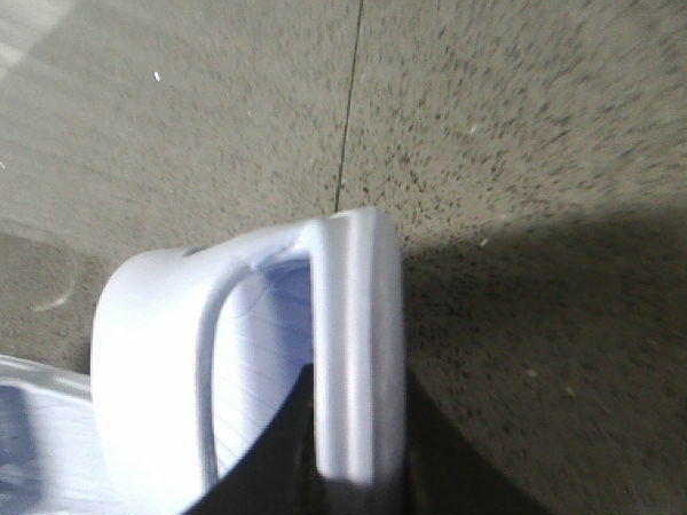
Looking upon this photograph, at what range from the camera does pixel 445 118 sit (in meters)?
0.263

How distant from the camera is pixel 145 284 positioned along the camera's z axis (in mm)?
150

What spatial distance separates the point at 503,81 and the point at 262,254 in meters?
0.169

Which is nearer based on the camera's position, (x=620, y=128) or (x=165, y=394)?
(x=165, y=394)

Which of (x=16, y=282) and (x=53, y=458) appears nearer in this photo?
(x=53, y=458)

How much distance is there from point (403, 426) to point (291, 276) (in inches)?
2.73

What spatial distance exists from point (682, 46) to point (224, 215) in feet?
0.878

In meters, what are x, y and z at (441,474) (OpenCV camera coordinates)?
(0.013, 0.028, 0.074)

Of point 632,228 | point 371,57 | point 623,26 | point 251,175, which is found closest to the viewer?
point 632,228

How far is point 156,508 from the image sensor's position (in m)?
0.146

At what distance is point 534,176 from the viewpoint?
0.734 feet

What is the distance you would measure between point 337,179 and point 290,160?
1.84 inches

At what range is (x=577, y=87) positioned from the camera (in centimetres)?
22.1

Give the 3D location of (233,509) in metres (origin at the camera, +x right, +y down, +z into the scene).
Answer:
(-0.013, 0.030, 0.067)

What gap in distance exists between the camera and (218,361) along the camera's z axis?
0.494ft

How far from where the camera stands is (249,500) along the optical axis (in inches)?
2.72

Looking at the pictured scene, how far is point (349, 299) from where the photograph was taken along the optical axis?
0.086 meters

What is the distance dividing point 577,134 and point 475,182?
0.044m

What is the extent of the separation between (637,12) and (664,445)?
15.4cm

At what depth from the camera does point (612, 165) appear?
20.4cm

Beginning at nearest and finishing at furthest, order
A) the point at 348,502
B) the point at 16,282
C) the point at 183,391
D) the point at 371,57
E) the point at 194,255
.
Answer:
the point at 348,502 → the point at 183,391 → the point at 194,255 → the point at 371,57 → the point at 16,282

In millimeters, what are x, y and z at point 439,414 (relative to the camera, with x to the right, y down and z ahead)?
(15, 25, 91)
